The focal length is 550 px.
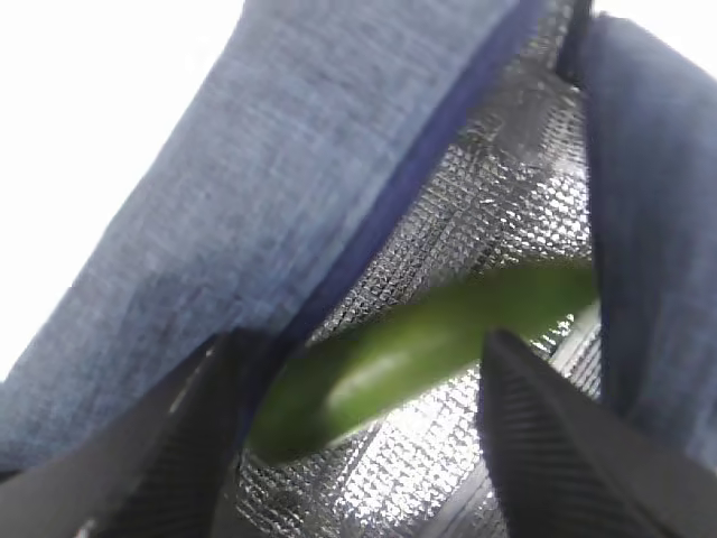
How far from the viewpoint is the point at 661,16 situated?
0.285 meters

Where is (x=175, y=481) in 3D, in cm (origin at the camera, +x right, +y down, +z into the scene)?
(-2.8, 3.5, 8.3)

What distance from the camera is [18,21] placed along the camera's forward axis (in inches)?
14.46

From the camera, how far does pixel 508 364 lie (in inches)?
3.97

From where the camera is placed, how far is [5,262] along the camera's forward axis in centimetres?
36.2

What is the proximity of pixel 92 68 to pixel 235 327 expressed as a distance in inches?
11.69

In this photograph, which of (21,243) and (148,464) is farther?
(21,243)

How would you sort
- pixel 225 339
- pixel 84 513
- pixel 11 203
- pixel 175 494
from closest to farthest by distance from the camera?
pixel 84 513 < pixel 175 494 < pixel 225 339 < pixel 11 203

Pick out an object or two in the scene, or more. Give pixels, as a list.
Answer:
- cucumber (426, 335)

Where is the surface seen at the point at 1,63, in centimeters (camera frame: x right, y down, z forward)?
(-23.7, -12.2, 36.5)

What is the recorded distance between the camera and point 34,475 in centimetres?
6.9

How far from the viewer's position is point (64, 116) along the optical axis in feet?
1.164

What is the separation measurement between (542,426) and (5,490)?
7.3 centimetres

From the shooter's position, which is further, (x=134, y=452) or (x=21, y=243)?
(x=21, y=243)

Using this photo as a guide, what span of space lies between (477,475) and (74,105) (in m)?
0.324

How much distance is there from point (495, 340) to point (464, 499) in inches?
7.53

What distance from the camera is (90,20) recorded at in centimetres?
35.7

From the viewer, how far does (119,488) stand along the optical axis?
2.60 inches
